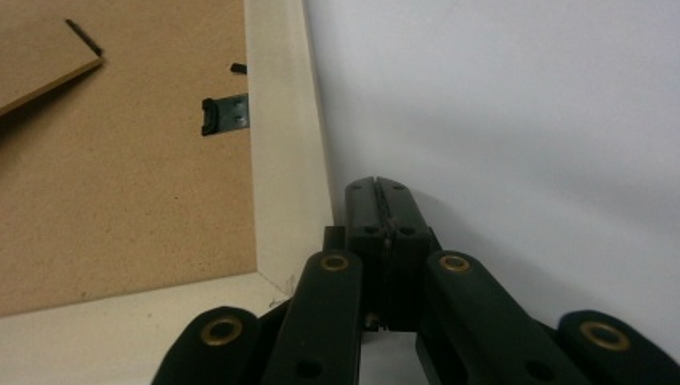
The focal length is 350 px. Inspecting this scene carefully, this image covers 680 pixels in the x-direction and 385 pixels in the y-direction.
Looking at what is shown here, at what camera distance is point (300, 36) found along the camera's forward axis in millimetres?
152

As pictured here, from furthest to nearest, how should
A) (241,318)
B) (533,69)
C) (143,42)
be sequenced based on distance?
(143,42) > (533,69) > (241,318)

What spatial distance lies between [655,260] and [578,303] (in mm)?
25

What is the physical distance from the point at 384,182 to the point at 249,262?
0.052 meters

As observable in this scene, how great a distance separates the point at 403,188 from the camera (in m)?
0.109

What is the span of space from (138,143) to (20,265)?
0.225ft

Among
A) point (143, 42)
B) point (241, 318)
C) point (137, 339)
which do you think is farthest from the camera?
point (143, 42)

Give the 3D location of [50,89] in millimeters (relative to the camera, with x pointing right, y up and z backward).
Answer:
(-140, 50, -168)

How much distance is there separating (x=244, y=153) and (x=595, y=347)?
0.120 meters

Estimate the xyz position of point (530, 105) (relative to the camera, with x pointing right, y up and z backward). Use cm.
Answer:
(7.0, 3.2, -12.7)

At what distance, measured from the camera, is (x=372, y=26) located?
152 millimetres

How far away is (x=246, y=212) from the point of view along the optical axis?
12.5 cm

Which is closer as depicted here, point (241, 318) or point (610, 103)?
point (241, 318)

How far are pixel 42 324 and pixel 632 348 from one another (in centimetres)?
16.7

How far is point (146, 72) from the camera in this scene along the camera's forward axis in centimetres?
16.7

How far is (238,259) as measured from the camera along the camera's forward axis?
0.118 m

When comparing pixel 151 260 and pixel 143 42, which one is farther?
pixel 143 42

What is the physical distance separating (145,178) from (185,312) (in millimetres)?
65

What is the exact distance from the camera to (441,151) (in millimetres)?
127

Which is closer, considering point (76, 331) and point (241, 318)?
point (241, 318)

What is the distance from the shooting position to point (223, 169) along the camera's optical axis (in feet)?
0.448

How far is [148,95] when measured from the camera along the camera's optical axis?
0.164 metres

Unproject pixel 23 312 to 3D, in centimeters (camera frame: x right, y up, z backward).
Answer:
(-11.9, -4.5, -13.0)
